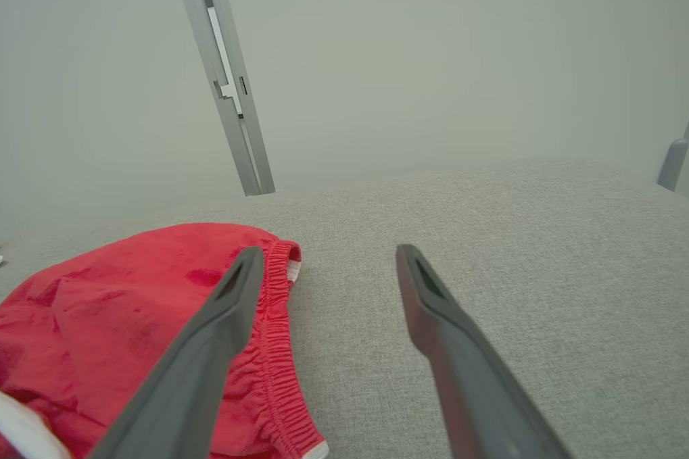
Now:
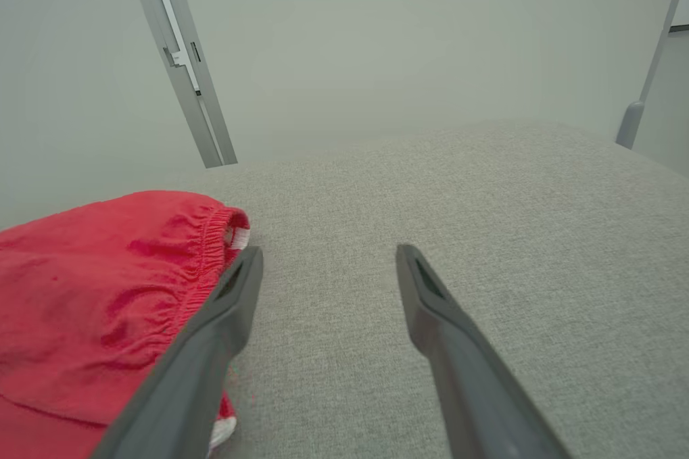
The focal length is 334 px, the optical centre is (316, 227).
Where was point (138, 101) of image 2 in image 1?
[186, 130]
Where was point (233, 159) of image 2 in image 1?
[270, 186]
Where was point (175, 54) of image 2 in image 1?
[223, 87]
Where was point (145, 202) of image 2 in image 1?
[203, 232]
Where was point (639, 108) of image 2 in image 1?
[683, 146]
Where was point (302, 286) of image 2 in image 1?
[351, 323]
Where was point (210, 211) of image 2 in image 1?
[270, 244]
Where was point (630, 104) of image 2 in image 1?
[673, 142]
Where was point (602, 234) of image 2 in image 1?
[655, 284]
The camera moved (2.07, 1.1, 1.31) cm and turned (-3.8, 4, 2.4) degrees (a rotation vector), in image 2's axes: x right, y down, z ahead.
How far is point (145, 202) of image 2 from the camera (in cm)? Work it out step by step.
In image 1: (203, 232)
Lens distortion: small
Without the rotation = (203, 232) rotated by (3.8, -4, -2.4) degrees = (176, 215)
Parallax in x = 176 − 145 = 31 px
Pixels from centre = 176 − 316 = -140 px
Depth = (focal length × move right − pixels from centre × move ahead) / parallax = (334 × 2.07 − (-140) × 1.31) / 31 = (691.38 − (-183.4)) / 31 = 874.78 / 31 = 28.2 cm
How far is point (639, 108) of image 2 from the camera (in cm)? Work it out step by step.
In image 1: (683, 146)
Lens distortion: too large to triangulate
Depth by eye ≈ 74.6 cm
